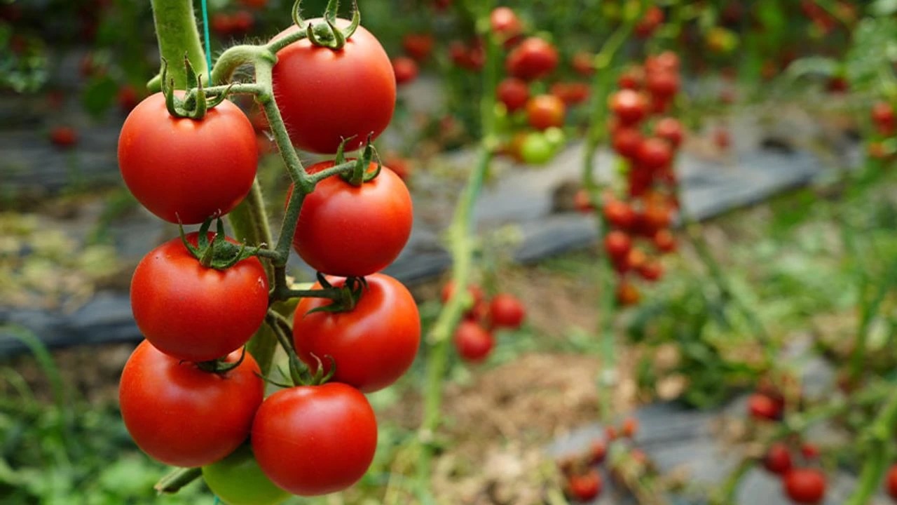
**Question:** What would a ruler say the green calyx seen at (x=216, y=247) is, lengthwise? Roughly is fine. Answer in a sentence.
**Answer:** That's around 33 mm.

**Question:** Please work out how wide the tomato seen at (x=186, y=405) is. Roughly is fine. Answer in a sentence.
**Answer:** I'd put it at 63 mm.

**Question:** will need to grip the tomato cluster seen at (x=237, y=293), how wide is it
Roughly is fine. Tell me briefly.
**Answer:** 129 mm wide.

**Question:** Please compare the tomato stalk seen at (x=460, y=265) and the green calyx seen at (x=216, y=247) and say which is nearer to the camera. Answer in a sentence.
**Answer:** The closer one is the green calyx.

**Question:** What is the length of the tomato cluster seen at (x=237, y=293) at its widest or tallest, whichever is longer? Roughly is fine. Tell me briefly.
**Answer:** Maybe 221 mm.

